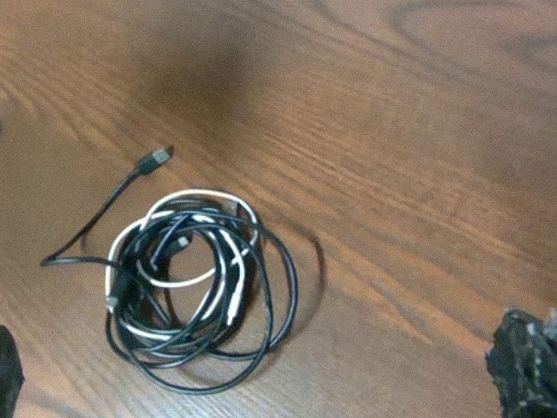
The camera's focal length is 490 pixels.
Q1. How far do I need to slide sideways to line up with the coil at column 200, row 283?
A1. left: 34 millimetres

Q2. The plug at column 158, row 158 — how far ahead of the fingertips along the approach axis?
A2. about 350 millimetres

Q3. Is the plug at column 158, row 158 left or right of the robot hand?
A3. left

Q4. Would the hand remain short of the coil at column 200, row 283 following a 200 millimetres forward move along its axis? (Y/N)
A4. Y

